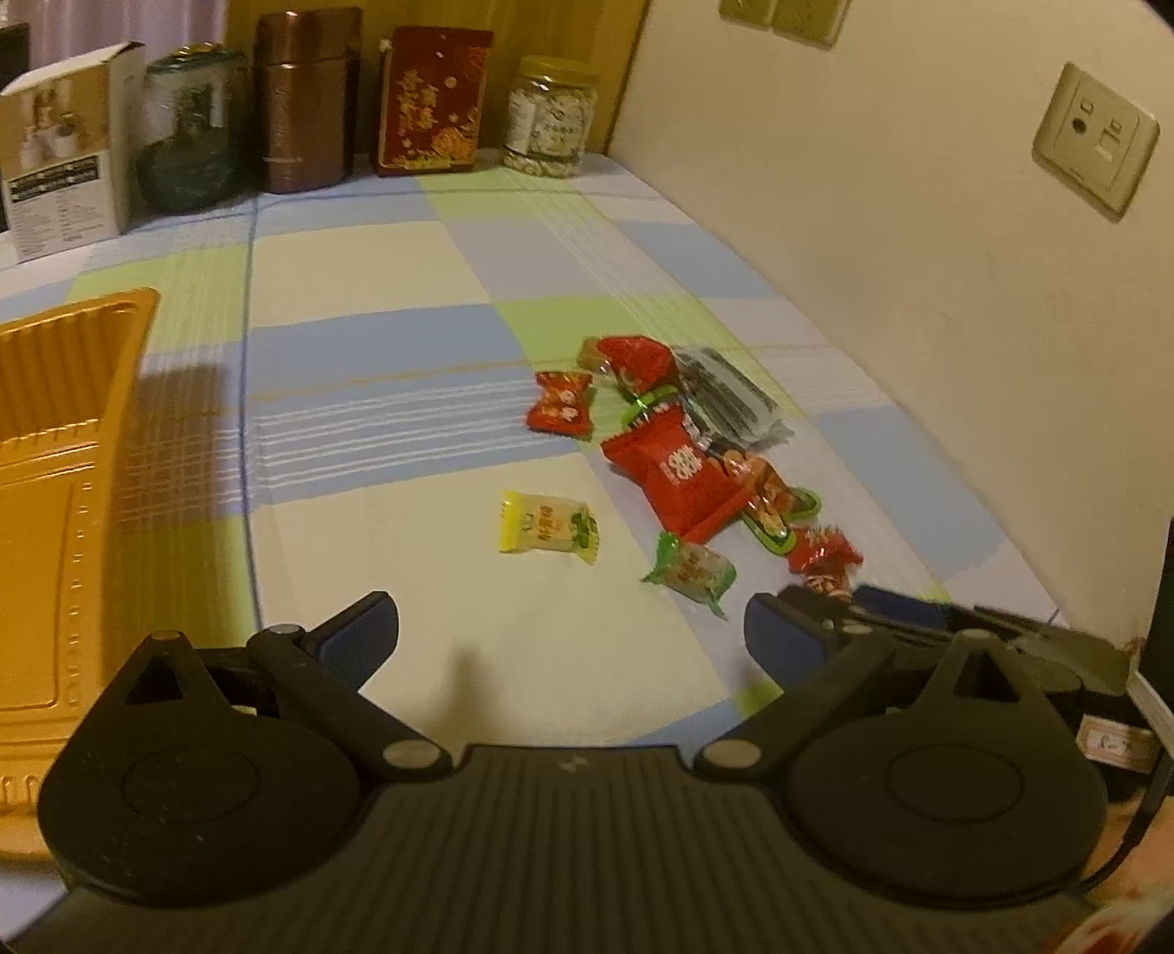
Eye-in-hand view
Moving the red box at (434, 100) over to the green candy at (690, 573) requires a horizontal shift in the frame to the right.
The way the brown canister at (305, 103) must go, vertically in the frame, to land at the green candy at (690, 573) is down.
From the camera's view, relative to the dark green jar at (195, 125), the yellow candy at (549, 527) is on the right.
Taking the green candy at (690, 573) as reference, the brown canister at (305, 103) appears on the left side in the photo.
